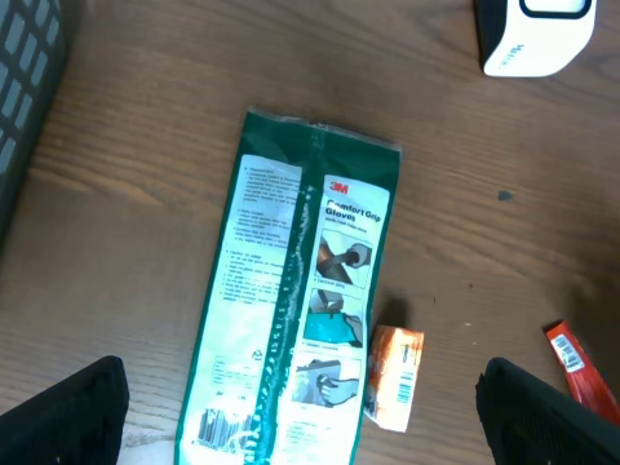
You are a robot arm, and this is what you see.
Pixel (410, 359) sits 12.7 inches from the camera.
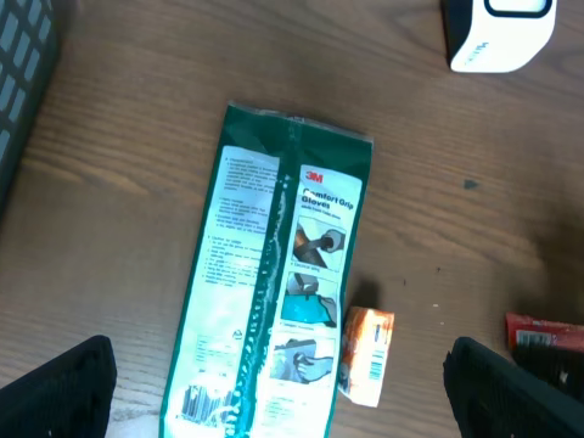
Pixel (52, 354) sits 12.9 inches from the camera.
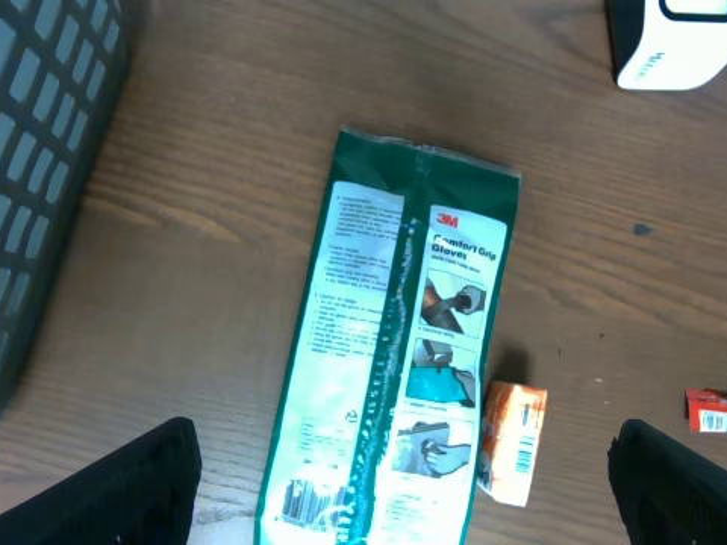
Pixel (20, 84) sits 10.2 inches from the camera.
